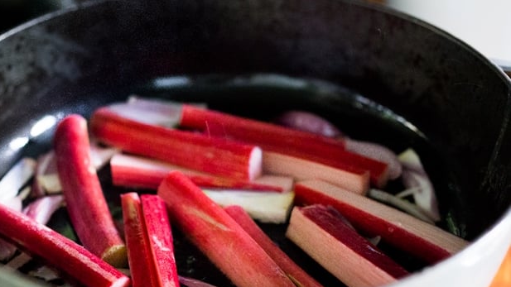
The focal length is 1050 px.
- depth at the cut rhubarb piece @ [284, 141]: 46cm
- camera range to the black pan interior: 52cm
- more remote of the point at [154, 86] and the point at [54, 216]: The point at [154, 86]
